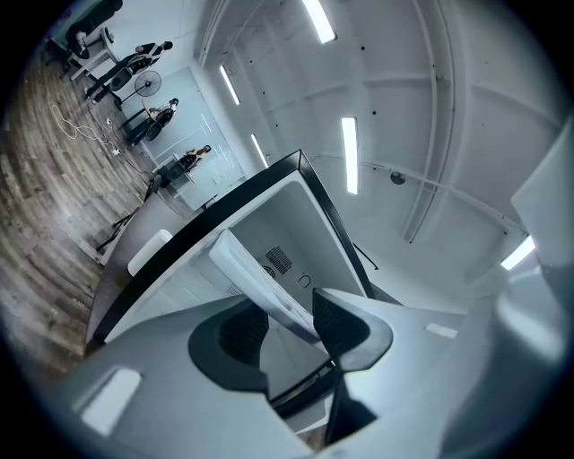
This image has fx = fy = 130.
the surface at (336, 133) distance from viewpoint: 2.33 m
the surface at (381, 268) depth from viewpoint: 2.24 m
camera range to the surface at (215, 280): 0.32 m
